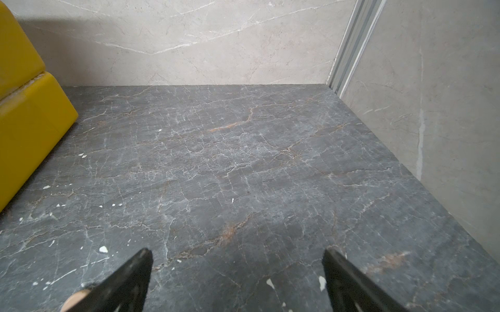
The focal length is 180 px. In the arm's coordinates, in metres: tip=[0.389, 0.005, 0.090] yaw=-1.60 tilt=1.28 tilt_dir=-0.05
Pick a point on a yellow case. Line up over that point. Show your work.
Yellow case: pixel (39, 115)
Spot straight below the gripper: (237, 293)
Error right in the picture ≈ -0.266 m
Error up in the picture ≈ 0.166 m
Picture right, in the arm's axes = (cos(yaw), sin(yaw)) = (cos(-1.60), sin(-1.60)) = (-0.029, -1.000)
Picture up, in the arm's axes = (-sin(yaw), cos(yaw)) = (1.000, -0.029)
Move = error right × picture right + error up × picture up = -0.266 × (-0.029, -1.000) + 0.166 × (1.000, -0.029) = (0.174, 0.261) m
New position = tip + move = (0.389, 0.005) + (0.174, 0.261) = (0.563, 0.266) m
Length of the move = √(0.174² + 0.261²) = 0.314 m
Already lined up (within 0.02 m)? 0.314 ≥ 0.02, so no
